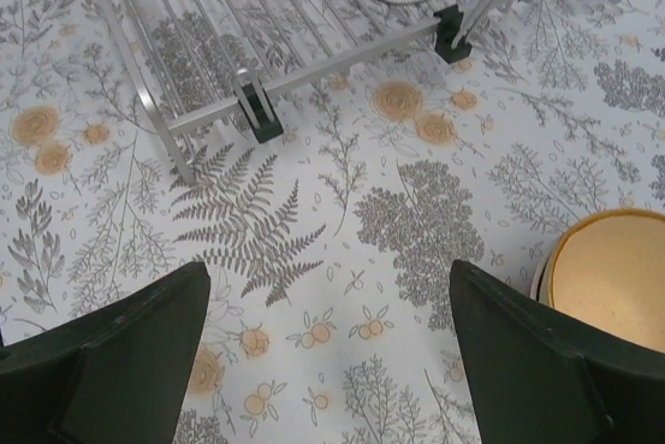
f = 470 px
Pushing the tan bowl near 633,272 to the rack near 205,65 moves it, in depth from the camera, farther
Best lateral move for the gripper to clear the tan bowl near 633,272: left.
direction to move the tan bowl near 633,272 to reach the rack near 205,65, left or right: left
